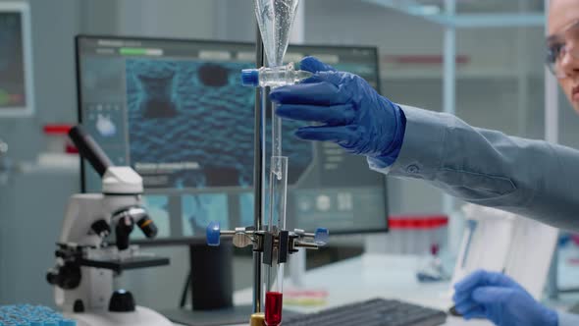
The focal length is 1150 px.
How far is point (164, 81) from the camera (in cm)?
194.8
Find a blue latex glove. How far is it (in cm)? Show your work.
Position in the image: (343, 112)
Edges: (281, 86), (401, 141)
Size in pixels = sqrt((401 - 281)^2 + (141 - 86)^2) = 132 px
True size ≈ 16.0 cm
Distance from the camera = focal length * true size / size in pixels = 1150 * 16.0 / 132 = 139.4 cm
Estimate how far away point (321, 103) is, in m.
1.343
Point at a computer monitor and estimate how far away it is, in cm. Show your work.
Position in the image: (215, 136)
Edges: (79, 83), (386, 204)
Size in pixels = sqrt((386 - 79)^2 + (204 - 83)^2) = 330 px
True size ≈ 56.0 cm
Distance from the camera = focal length * true size / size in pixels = 1150 * 56.0 / 330 = 195.2 cm
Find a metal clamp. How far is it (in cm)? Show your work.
Position in the image: (269, 241)
Edges: (207, 237), (325, 244)
Size in pixels = sqrt((325 - 207)^2 + (244 - 237)^2) = 118 px
True size ≈ 13.6 cm
Distance from the camera = focal length * true size / size in pixels = 1150 * 13.6 / 118 = 132.5 cm
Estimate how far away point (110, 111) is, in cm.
190.0
